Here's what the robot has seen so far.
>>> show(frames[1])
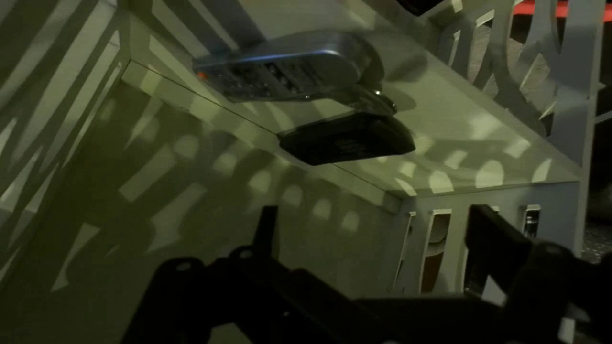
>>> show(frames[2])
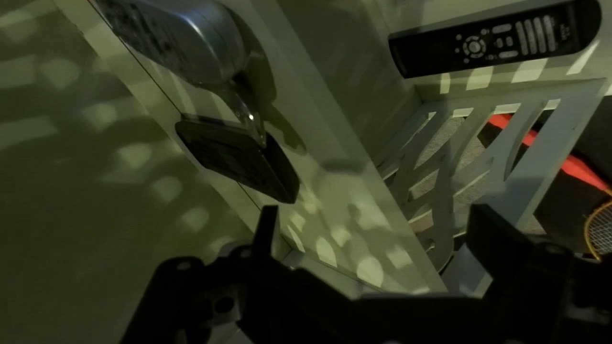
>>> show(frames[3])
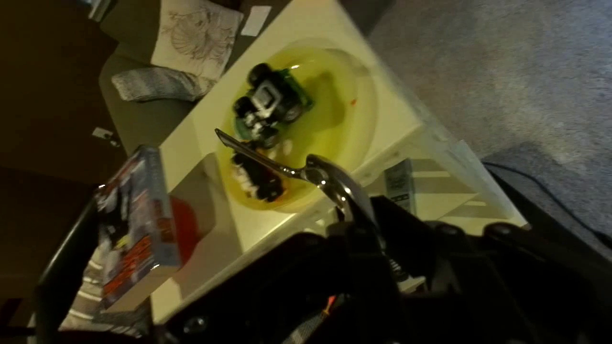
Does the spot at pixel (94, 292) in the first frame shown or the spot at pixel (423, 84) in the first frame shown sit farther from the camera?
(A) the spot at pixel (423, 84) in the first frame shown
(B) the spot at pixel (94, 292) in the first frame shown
(B)
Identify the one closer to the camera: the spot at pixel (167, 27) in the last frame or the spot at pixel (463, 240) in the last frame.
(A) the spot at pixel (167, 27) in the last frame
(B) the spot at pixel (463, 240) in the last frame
(B)
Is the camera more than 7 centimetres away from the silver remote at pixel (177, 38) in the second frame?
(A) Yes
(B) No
(A)
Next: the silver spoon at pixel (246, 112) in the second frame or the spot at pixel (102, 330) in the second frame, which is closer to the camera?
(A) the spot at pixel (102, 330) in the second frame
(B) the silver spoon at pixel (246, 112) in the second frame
(B)
